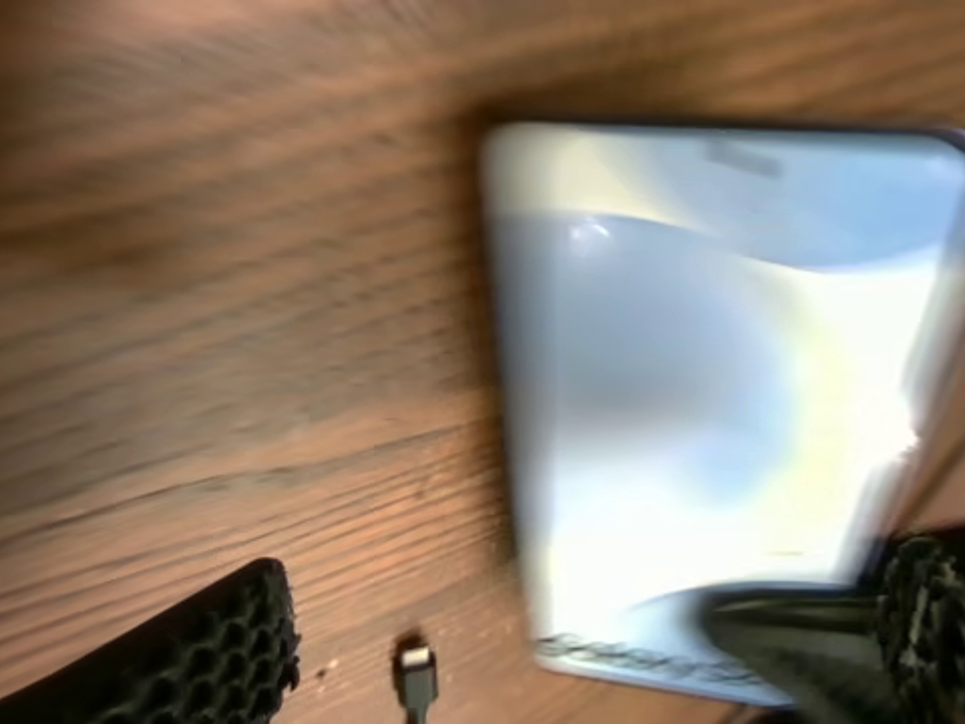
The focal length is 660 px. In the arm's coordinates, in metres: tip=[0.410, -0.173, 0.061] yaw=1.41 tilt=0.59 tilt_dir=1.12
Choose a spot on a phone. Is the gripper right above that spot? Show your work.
Phone: at (724, 455)
Where the gripper would land: (396, 365)
Gap right in the image ≈ 0.057 m
Gap up in the image ≈ -0.019 m
Image right, in the arm's axes = (cos(yaw), sin(yaw)) = (cos(1.41), sin(1.41)) = (0.160, 0.987)
Image up, in the arm's axes = (-sin(yaw), cos(yaw)) = (-0.987, 0.160)
Move = gap right · image right + gap up · image up = 0.057 · (0.160, 0.987) + (-0.019) · (-0.987, 0.160) = (0.028, 0.053) m
Target = tip + move = (0.410, -0.173) + (0.028, 0.053) = (0.438, -0.120) m
Distance to move = √(0.028² + 0.053²) = 0.060 m
Lined up (within 0.02 m)? 0.060 ≥ 0.02, so no
